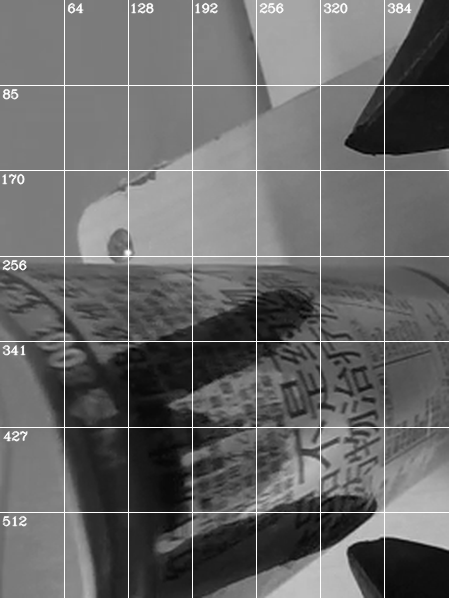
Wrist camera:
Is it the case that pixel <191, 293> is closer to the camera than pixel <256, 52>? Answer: Yep
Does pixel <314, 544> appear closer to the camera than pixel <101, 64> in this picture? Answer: Yep
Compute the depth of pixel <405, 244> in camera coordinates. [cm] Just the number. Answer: 17
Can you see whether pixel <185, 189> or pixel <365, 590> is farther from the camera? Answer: pixel <185, 189>
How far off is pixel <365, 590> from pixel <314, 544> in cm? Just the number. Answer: 5
